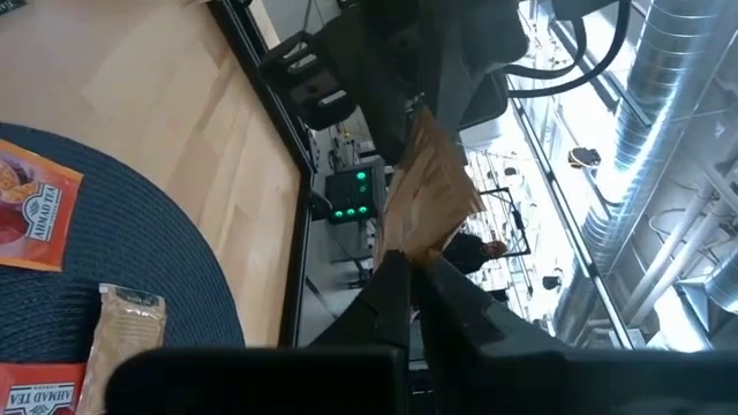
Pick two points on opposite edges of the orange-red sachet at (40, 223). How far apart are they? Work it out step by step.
Actual size ≈ 6.3 cm
Edges: (40, 157), (40, 269)
Apparent size = 269 − 157 = 112 px
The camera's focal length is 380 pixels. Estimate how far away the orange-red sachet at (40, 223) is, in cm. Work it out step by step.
Distance from the camera = focal length × actual size / apparent size = 380 × 6.3 / 112 = 21.4 cm
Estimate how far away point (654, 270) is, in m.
3.24
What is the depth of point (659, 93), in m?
2.71
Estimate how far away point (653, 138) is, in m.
2.89
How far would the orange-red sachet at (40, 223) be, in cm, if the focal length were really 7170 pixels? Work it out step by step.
Distance from the camera = focal length × actual size / apparent size = 7170 × 6.3 / 112 = 403.3 cm
